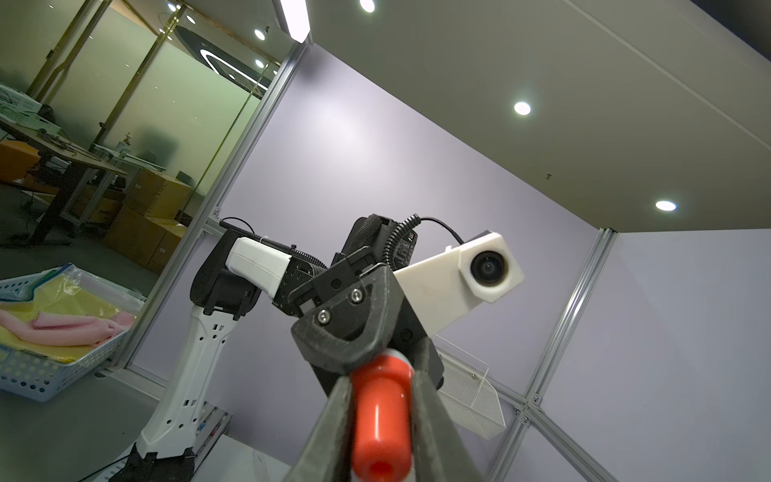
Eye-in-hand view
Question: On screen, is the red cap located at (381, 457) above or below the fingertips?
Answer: below

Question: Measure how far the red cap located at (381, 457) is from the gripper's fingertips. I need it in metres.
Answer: ~0.024 m

